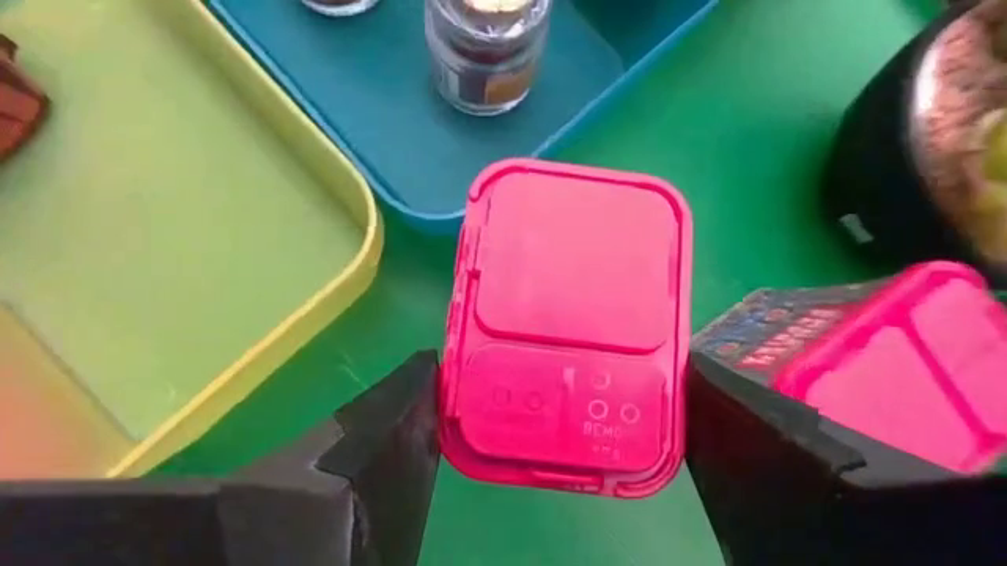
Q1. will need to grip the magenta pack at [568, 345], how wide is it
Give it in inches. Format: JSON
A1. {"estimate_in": 1.7}

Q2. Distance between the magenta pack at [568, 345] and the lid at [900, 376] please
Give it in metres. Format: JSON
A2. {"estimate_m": 0.084}

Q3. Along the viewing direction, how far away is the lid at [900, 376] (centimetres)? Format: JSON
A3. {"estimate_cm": 11.8}

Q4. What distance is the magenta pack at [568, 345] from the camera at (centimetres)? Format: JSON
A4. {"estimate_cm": 9.3}

